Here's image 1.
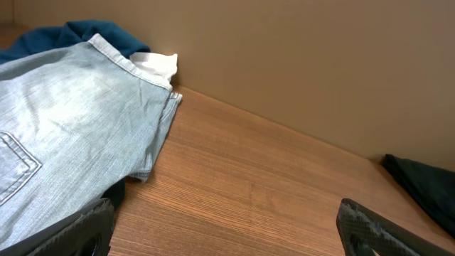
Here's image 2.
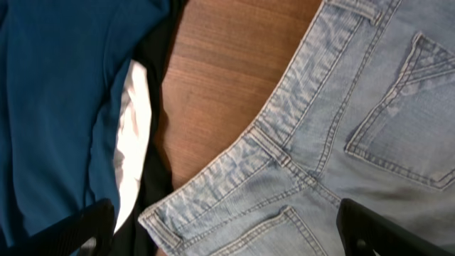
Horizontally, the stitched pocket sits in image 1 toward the left.
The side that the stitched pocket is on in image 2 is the right.
